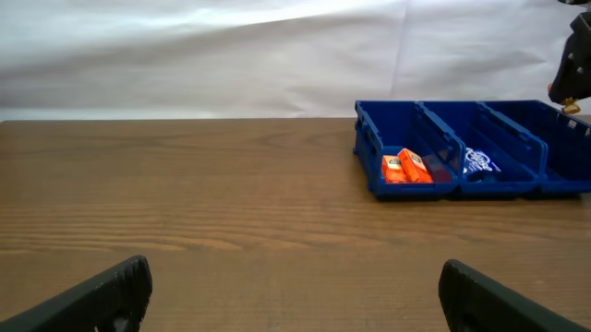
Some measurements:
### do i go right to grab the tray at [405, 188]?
yes

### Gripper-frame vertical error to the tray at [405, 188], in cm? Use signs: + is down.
11.2

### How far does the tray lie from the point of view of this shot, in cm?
36.3

